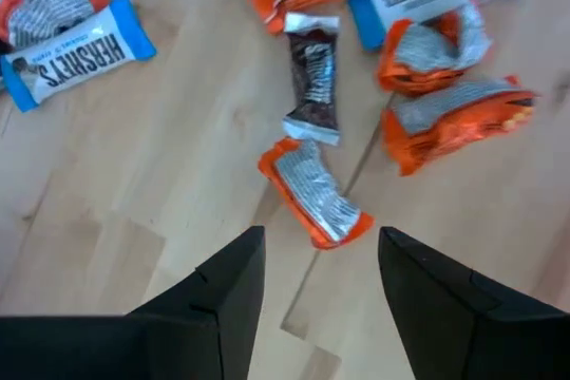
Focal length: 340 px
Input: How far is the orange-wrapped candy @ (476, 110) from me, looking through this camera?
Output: about 0.169 m
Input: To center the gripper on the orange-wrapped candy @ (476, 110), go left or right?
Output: right
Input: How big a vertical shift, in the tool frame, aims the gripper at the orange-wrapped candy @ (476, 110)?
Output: 0.033 m up
